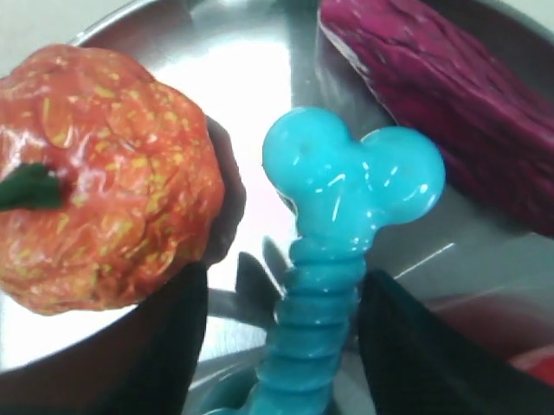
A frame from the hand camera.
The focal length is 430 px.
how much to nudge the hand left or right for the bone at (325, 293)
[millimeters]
right by 13 millimeters
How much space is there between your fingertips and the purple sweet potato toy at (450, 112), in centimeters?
roughly 7.6 centimeters
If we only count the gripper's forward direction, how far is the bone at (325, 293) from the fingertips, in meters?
roughly 0.006 meters
